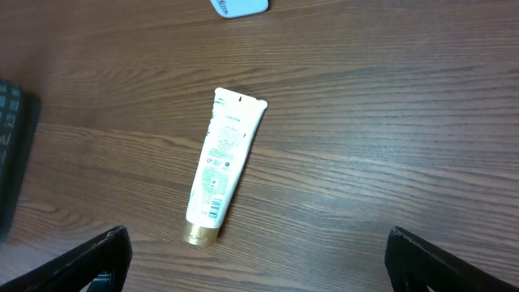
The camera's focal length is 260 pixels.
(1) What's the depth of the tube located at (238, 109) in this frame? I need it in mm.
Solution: Roughly 374 millimeters.
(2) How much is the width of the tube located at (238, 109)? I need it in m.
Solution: Roughly 0.059 meters.
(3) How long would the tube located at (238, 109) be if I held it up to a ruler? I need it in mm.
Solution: Roughly 215 millimeters.
